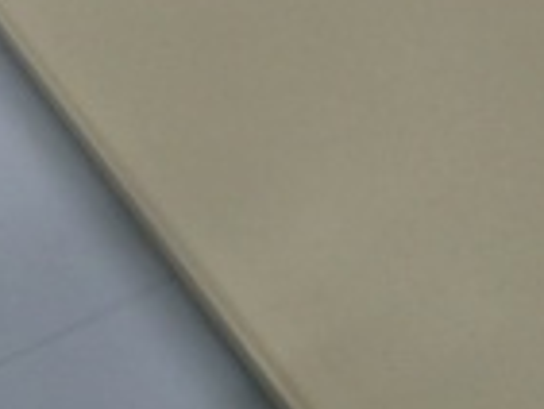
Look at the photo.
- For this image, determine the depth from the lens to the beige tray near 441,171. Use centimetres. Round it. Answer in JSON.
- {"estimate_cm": 23}
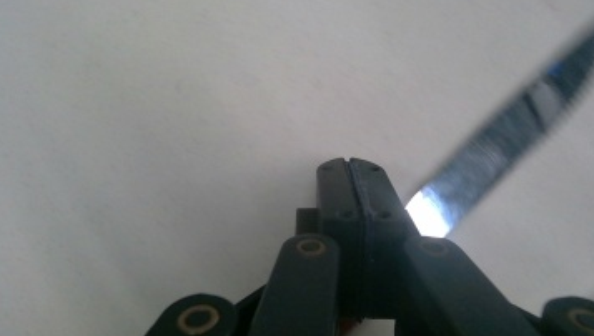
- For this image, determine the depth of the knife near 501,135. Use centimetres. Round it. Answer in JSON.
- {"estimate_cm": 11}
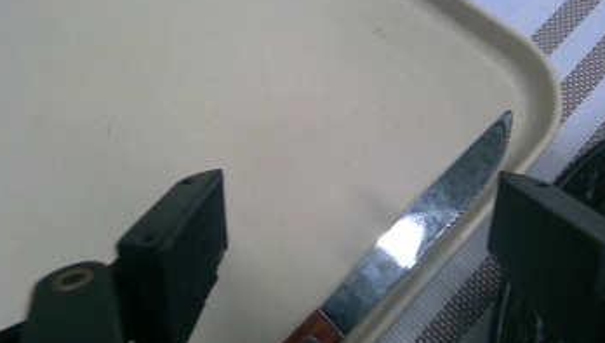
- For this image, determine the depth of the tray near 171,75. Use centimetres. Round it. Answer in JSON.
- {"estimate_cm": 17}
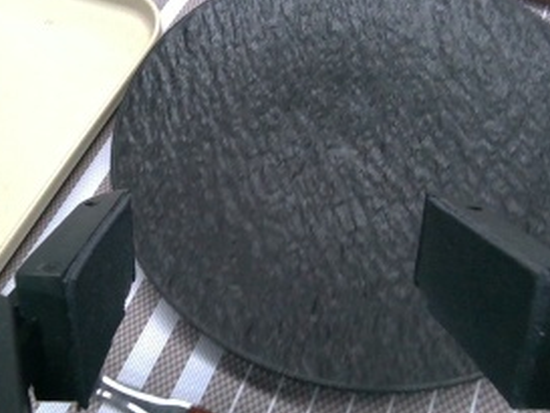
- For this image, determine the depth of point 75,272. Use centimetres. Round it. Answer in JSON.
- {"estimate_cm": 7}
